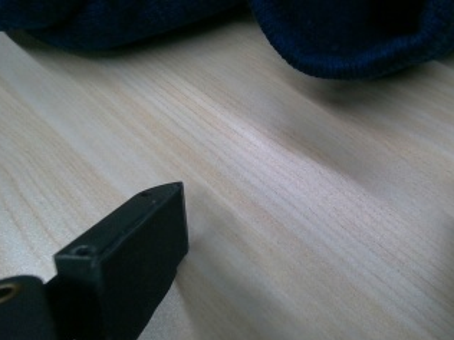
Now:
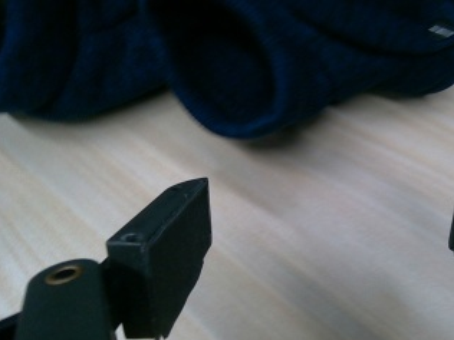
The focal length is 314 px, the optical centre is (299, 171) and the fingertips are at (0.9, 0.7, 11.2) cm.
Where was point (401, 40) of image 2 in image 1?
out of view
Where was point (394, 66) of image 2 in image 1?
out of view
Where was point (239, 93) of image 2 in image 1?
[330, 23]
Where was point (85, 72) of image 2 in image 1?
out of view
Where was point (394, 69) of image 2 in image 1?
out of view
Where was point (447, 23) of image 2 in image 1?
out of view
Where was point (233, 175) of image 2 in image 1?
[310, 136]
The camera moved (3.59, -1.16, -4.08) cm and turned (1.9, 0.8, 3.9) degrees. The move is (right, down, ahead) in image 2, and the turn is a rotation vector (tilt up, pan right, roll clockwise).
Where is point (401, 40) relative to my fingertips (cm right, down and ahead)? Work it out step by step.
In image 1: out of view, so can't triangulate
Estimated depth ~ 14.9 cm
Right of the camera = (x - centre x) * depth / focal length = (401 - 299) * 14.9 / 314 = 4.8 cm
Down from the camera = (y - centre y) * depth / focal length = (40 - 171) * 14.9 / 314 = -6.2 cm
From the fingertips = (right, down, depth) - fingertips = (4.8, -6.2, 14.9) - (0.9, 0.7, 11.2) = (3.9, -6.9, 3.7) cm
Between the fingers? no
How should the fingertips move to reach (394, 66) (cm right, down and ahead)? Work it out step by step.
In image 1: out of view, so can't triangulate
Estimated depth ~ 15.8 cm
Right of the camera = (x - centre x) * depth / focal length = (394 - 299) * 15.8 / 314 = 4.8 cm
Down from the camera = (y - centre y) * depth / focal length = (66 - 171) * 15.8 / 314 = -5.3 cm
From the fingertips = (right, down, depth) - fingertips = (4.8, -5.3, 15.8) - (0.9, 0.7, 11.2) = (3.9, -6.0, 4.6) cm
Between the fingers? no
